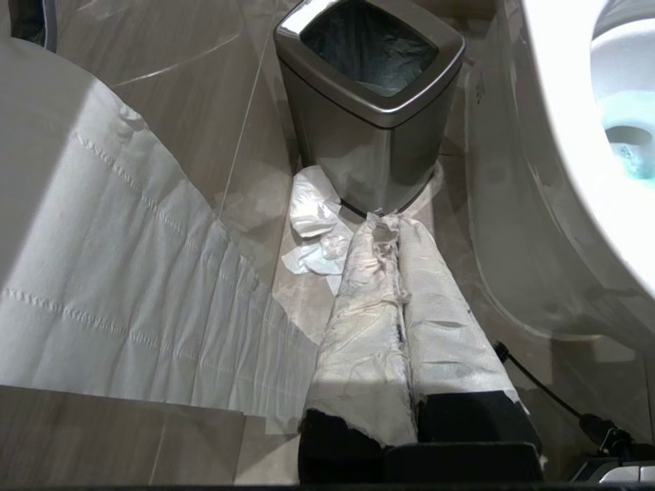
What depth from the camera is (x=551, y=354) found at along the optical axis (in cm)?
67.5

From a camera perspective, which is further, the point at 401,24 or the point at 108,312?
the point at 401,24

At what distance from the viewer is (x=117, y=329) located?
16.6cm

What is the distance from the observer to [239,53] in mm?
506

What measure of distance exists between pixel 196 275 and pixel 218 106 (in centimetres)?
28.4

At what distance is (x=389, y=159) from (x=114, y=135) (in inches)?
18.52

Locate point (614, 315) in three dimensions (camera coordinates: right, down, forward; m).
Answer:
(0.249, 0.061, 0.374)

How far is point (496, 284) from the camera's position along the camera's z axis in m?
0.70

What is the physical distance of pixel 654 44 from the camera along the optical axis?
0.49m

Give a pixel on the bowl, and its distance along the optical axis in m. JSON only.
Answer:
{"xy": [561, 177], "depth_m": 0.343}

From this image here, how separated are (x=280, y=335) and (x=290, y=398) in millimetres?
90

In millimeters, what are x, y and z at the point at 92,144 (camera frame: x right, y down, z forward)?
(-74, -32, 146)

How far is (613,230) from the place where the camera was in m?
0.31

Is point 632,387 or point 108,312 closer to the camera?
point 108,312

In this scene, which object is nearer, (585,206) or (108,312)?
(108,312)

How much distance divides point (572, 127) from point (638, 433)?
52.3 centimetres

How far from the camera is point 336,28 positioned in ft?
1.95

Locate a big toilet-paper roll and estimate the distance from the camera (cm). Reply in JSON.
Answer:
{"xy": [14, 205], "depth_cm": 12.7}

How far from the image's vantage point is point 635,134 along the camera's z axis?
1.776 feet
